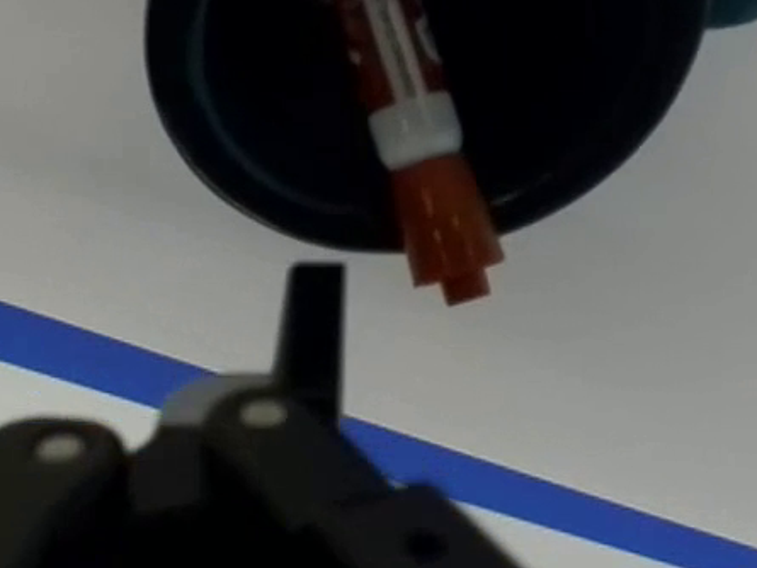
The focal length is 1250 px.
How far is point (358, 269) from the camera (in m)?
0.383
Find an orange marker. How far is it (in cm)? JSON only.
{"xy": [449, 240], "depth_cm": 23.0}
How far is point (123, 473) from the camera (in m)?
0.117
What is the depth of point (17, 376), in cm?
39.1
